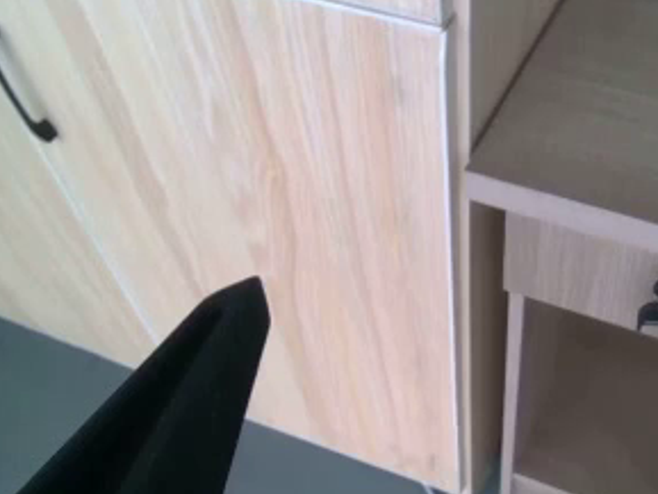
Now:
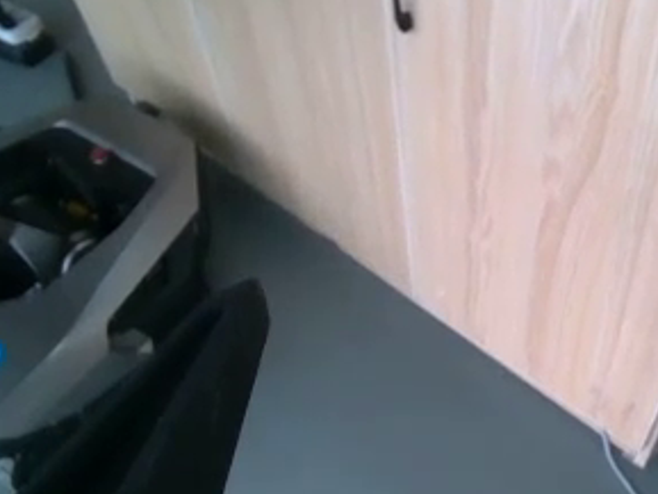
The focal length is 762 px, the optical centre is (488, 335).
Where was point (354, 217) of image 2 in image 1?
[94, 327]
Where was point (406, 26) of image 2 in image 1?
[48, 134]
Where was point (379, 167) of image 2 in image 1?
[93, 276]
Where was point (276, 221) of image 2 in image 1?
[25, 340]
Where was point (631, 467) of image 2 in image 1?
out of view
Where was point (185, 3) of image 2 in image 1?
out of view
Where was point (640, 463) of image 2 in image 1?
out of view
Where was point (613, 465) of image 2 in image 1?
out of view
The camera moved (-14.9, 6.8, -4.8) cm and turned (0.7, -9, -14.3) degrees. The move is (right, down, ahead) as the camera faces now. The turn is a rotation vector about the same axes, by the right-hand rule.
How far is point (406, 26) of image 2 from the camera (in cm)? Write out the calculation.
Match in image 1: (48, 134)
Lens distortion: small
Without the rotation = (48, 134) rotated by (-0.7, 9, 14.3) degrees = (251, 76)
Parallax in x = 251 - 406 = -155 px
Pixels from centre = 251 - 488 = -237 px
Depth = (focal length · move right - pixels from centre · move ahead) / parallax = (762 · (-14.9) - (-237) · (-4.8)) / (-155) = (-11353.8 - 1137.6) / (-155) = -12491.4 / (-155) = 80.6 cm
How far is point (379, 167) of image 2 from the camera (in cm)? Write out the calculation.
Match in image 1: (93, 276)
Lens distortion: small
Without the rotation = (93, 276) rotated by (-0.7, 9, 14.3) degrees = (257, 213)
Parallax in x = 257 - 379 = -122 px
Pixels from centre = 257 - 488 = -231 px
Depth = (focal length · move right - pixels from centre · move ahead) / parallax = (762 · (-14.9) - (-231) · (-4.8)) / (-122) = (-11353.8 - 1108.8) / (-122) = -12462.6 / (-122) = 102.2 cm
